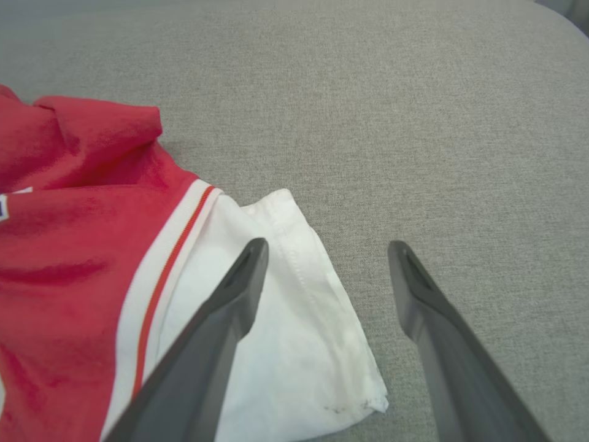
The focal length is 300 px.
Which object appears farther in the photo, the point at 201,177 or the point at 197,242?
the point at 201,177

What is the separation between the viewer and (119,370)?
0.14m

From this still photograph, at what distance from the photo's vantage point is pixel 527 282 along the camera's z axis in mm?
153

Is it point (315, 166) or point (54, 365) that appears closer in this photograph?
point (54, 365)

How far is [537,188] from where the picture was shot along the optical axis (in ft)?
0.59

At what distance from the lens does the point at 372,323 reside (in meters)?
0.15

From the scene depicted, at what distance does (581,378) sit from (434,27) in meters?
0.29

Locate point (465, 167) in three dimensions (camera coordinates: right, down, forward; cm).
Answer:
(11.2, -3.5, 18.8)

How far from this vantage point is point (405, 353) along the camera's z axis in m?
0.14

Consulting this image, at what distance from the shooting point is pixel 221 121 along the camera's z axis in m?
0.22

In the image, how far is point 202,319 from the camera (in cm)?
7.0

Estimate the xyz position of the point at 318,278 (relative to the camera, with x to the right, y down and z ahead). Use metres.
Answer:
(0.012, 0.028, 0.145)

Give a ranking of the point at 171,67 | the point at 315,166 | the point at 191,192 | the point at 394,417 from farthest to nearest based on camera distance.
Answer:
the point at 171,67
the point at 315,166
the point at 191,192
the point at 394,417

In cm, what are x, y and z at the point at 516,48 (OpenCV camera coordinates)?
(20.1, -15.6, 25.0)

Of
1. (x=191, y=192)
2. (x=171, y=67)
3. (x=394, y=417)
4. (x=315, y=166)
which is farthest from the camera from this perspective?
(x=171, y=67)

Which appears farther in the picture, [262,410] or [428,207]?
[428,207]

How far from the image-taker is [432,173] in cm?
18.6

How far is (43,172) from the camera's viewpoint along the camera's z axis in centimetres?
15.9

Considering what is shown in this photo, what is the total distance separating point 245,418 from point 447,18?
36.3cm

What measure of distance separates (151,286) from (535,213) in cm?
22.0

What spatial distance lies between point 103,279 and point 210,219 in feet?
0.19

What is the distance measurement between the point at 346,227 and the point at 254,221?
0.05m

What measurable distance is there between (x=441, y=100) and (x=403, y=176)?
0.08 meters
